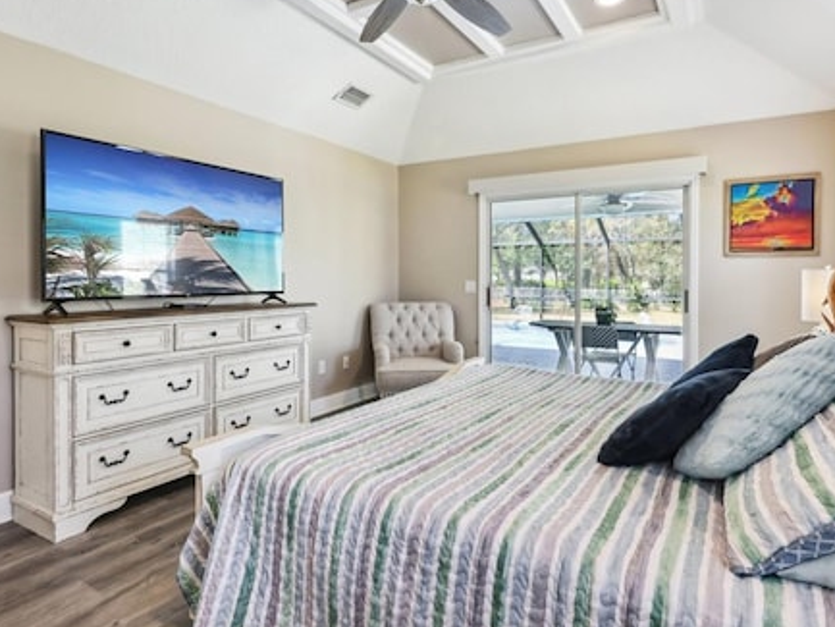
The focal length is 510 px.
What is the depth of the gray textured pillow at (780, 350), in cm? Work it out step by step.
Edge pixels: (752, 367), (813, 333)
True size ≈ 28.7 cm
Apparent size = √((813 - 752)² + (367 - 333)²) = 70 px
Distance = focal length × true size / apparent size = 510 × 28.7 / 70 = 209.1 cm
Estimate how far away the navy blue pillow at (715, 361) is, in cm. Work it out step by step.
Edge pixels: (672, 384), (757, 348)
True size ≈ 34.7 cm
Apparent size = √((757 - 672)² + (384 - 348)²) = 92 px
Distance = focal length × true size / apparent size = 510 × 34.7 / 92 = 192.4 cm
